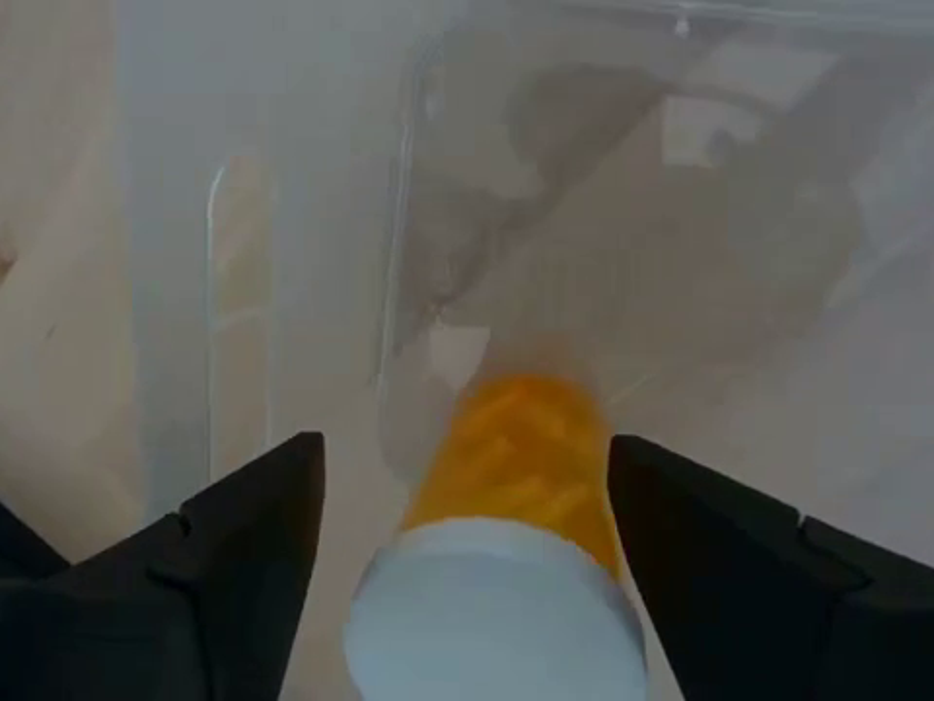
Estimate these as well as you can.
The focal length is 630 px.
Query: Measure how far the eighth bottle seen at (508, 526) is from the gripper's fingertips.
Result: 0.8 inches
